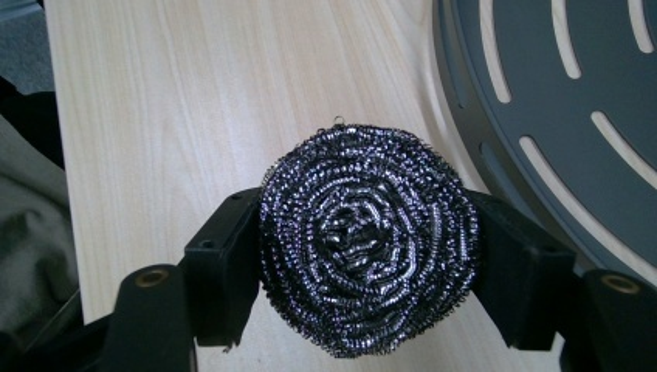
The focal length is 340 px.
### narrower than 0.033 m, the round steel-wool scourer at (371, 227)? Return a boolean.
False

